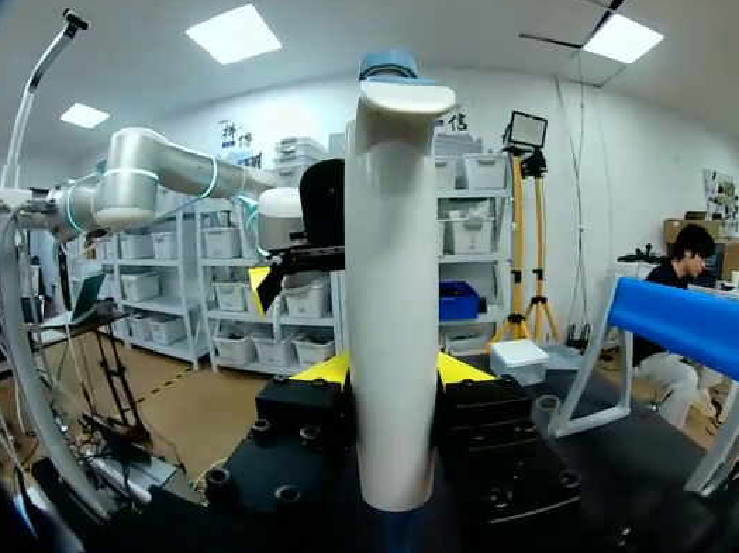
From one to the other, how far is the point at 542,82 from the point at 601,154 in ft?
2.994

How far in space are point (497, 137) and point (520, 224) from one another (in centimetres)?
102.7

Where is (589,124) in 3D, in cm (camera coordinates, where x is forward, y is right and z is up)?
(199.8, 210.7, 142.5)

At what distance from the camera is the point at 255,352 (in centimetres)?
225.8

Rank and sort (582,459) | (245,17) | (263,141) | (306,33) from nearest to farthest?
1. (582,459)
2. (245,17)
3. (306,33)
4. (263,141)

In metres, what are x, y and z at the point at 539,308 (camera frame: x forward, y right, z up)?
(1.853, 1.195, -0.256)

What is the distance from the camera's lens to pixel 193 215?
2.381 metres

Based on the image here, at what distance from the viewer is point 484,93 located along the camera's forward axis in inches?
83.54

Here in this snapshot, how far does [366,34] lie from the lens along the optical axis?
1.690 metres

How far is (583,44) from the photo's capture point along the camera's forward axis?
1335 millimetres

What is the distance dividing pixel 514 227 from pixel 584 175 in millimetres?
1300

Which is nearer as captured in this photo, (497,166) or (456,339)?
(497,166)

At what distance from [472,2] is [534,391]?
2145mm

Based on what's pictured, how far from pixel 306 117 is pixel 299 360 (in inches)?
82.53

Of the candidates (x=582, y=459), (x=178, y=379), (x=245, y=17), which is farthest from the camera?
(x=178, y=379)

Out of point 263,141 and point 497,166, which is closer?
point 497,166

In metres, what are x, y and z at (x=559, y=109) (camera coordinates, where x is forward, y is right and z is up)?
(2.021, 1.759, 1.533)

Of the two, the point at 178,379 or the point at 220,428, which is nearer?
the point at 220,428

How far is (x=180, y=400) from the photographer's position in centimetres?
172.0

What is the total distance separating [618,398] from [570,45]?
8.463ft

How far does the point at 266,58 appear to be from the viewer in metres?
1.898

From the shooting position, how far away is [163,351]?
234.4 centimetres

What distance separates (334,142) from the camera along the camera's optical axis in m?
1.840
